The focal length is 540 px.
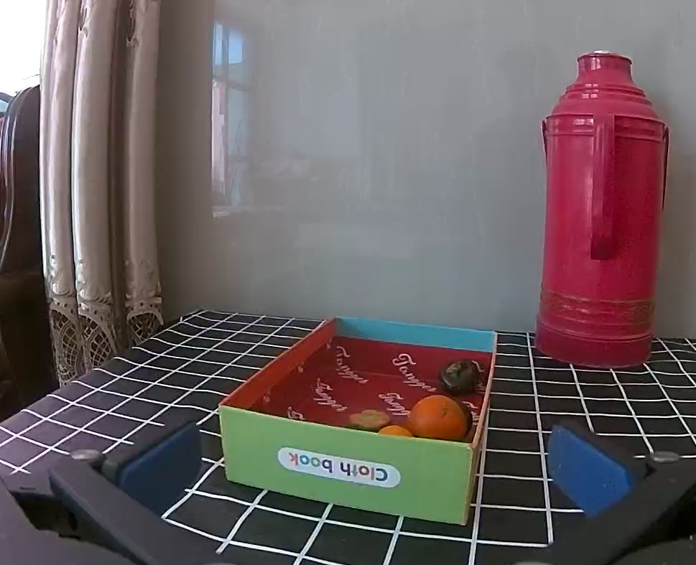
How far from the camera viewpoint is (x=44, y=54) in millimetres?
700

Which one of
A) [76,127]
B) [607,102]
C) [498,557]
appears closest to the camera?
[498,557]

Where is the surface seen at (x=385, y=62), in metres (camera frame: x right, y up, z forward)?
(0.050, 0.313, 0.715)

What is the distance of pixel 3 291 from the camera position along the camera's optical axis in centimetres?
70.0

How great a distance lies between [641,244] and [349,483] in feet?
1.397

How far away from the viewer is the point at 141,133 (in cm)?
73.6

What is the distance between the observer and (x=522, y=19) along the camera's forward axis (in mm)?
654

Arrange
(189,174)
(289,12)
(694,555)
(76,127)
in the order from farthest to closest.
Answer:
(189,174) → (289,12) → (76,127) → (694,555)

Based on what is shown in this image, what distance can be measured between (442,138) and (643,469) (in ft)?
2.203

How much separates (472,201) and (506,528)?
1.647 feet

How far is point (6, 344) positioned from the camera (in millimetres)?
728

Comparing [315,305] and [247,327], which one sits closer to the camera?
[247,327]

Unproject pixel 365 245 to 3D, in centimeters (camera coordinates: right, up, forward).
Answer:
(2.5, 5.2, 76.4)

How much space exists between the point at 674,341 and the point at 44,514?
0.738 metres

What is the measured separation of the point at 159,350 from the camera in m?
0.615

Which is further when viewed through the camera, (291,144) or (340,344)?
(291,144)

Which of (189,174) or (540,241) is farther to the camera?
(189,174)

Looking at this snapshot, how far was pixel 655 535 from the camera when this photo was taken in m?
0.066

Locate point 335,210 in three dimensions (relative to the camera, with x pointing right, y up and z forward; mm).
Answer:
(-19, 103, 769)

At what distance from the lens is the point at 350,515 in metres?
0.311

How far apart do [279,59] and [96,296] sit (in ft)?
1.439

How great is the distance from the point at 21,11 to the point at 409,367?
1169 mm

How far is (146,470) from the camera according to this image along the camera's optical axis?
102mm
